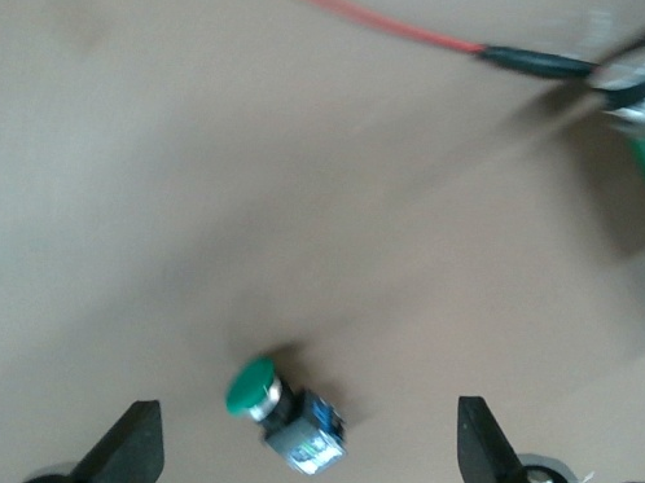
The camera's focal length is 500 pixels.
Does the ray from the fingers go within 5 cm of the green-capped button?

no

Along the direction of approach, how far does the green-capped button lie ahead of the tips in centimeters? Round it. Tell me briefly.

Estimated 14 cm.

